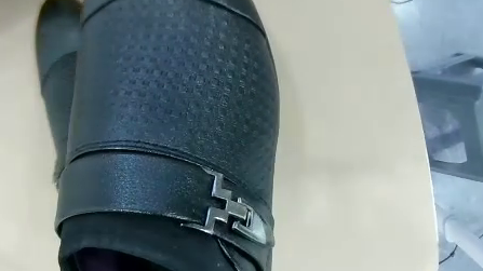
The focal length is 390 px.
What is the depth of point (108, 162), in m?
0.12
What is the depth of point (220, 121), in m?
0.13
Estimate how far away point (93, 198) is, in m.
0.11
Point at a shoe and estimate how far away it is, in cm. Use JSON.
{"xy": [165, 219], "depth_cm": 11.4}
